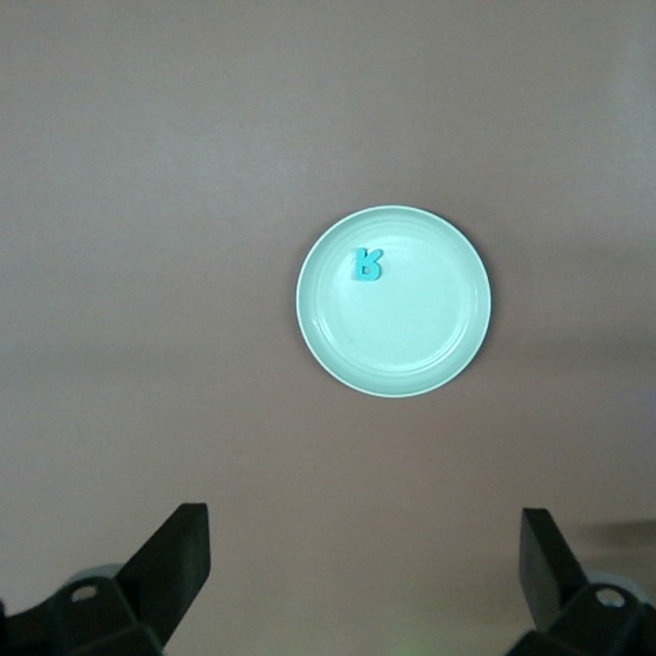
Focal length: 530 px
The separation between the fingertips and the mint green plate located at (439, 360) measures 41.1 cm.
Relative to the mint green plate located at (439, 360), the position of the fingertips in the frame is lower.
